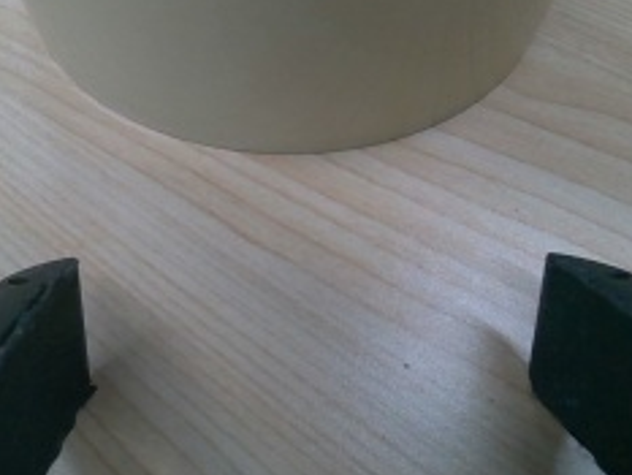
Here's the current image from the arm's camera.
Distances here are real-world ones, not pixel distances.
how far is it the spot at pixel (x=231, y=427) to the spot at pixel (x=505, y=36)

93 millimetres.

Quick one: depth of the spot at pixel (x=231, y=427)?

97 millimetres.

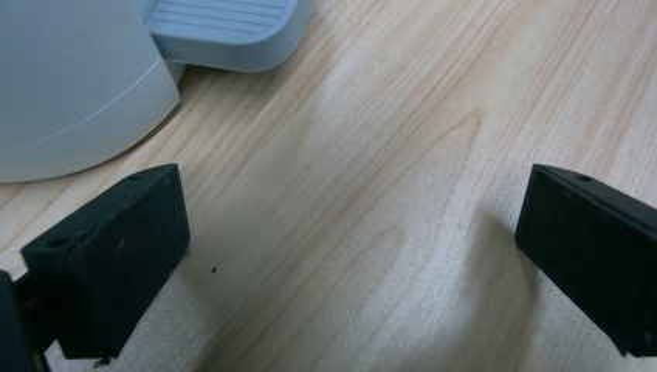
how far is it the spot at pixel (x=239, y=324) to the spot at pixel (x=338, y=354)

27 millimetres.

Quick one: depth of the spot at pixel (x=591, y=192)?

66 millimetres.

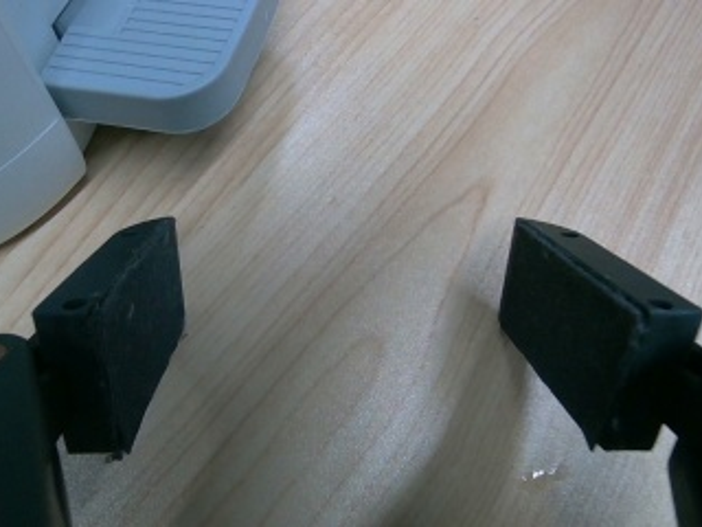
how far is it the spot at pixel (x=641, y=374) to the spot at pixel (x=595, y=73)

111 millimetres.

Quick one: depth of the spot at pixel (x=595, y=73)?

144 millimetres.

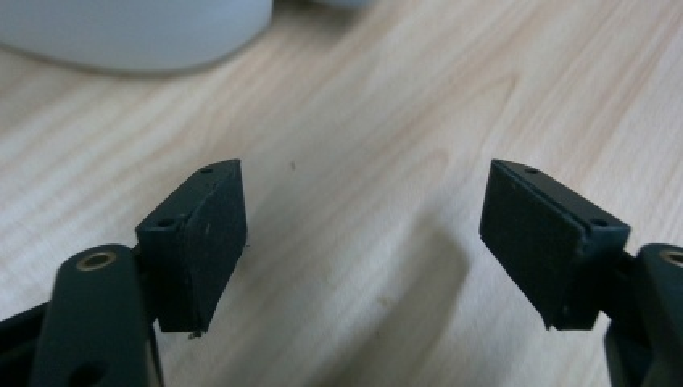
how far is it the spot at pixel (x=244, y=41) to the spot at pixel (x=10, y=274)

97 millimetres.

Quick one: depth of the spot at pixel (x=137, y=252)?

68 millimetres.

